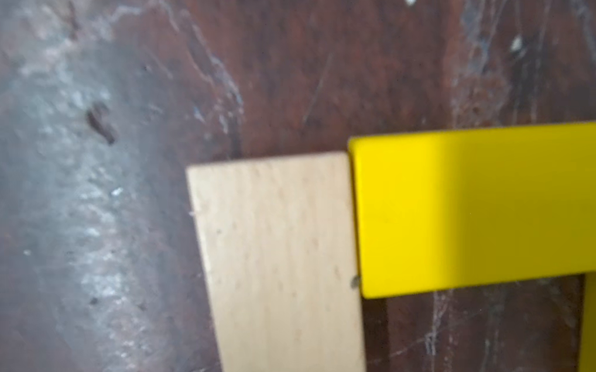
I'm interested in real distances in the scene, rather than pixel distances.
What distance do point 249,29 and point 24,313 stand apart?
7.4cm

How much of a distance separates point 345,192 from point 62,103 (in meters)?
0.057

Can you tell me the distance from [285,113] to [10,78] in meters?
0.051

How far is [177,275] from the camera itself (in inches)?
3.68

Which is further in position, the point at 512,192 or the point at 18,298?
the point at 18,298

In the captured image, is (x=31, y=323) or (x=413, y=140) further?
(x=31, y=323)

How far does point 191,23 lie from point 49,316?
0.066 meters

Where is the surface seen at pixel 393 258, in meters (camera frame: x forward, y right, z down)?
(0.077, 0.019, 0.014)

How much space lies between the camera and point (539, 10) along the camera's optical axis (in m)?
0.084

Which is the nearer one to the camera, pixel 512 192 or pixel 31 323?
pixel 512 192

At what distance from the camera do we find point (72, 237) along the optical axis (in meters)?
0.093

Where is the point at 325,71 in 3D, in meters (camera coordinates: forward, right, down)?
(0.087, 0.007, -0.022)

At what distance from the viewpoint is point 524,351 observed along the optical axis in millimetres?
93

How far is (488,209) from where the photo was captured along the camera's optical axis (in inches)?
2.93

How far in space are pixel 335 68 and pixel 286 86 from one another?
0.035ft

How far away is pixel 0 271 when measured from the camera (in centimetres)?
9.4

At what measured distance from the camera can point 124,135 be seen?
9.0 cm

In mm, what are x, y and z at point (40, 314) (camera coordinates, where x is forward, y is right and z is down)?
(95, -55, 27)

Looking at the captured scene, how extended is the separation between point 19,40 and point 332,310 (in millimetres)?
75

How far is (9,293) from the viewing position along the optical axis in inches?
3.72

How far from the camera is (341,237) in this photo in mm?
77
